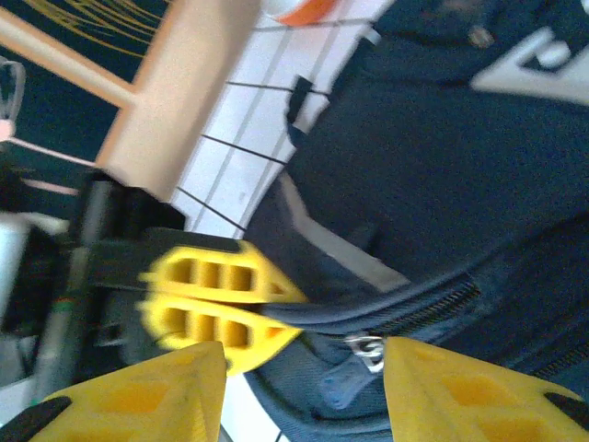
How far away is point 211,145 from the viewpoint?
598 millimetres

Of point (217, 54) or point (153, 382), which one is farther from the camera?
point (217, 54)

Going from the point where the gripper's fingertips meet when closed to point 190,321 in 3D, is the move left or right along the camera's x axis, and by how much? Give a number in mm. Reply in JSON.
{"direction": "left", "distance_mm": 44}

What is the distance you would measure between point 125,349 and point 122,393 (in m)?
0.073

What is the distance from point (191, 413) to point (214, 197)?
0.493 metres

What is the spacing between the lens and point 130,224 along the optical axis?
0.173 m

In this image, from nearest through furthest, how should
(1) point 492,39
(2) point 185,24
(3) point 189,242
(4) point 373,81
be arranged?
(3) point 189,242
(1) point 492,39
(4) point 373,81
(2) point 185,24

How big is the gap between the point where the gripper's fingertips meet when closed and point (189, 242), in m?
0.075

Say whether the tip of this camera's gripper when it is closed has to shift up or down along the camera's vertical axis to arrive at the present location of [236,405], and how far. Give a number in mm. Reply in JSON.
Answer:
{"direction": "down", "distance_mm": 163}

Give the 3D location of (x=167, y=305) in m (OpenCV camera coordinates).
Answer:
(-0.048, 0.031, 0.138)

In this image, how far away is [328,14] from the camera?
0.496 metres

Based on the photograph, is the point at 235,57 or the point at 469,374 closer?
the point at 469,374

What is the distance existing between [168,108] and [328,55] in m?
0.333

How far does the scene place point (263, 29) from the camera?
59.8cm

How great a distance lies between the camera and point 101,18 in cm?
55.6

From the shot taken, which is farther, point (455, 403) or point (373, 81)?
point (373, 81)

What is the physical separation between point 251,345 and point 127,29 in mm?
623

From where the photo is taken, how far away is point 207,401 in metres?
0.078

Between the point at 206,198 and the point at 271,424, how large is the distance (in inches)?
13.04

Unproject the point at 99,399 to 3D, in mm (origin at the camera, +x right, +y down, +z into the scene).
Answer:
(-35, 31, 65)

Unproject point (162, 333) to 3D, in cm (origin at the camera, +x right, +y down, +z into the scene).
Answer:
(-5.0, 4.1, 13.6)

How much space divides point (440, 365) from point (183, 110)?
2.275 ft

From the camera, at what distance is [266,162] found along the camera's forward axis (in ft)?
1.605

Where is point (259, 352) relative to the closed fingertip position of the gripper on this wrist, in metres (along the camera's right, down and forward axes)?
(-0.016, 0.015, 0.048)

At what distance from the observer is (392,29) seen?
320 mm

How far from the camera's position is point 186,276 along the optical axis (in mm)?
151

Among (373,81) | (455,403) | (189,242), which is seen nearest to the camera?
(455,403)
